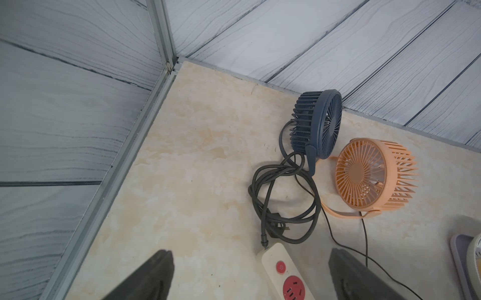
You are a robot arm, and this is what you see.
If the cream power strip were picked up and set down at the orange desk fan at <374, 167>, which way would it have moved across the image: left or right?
right
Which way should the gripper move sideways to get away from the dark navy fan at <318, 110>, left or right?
left
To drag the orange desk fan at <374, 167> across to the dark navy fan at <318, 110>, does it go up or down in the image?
up
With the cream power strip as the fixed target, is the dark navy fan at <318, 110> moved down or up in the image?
down
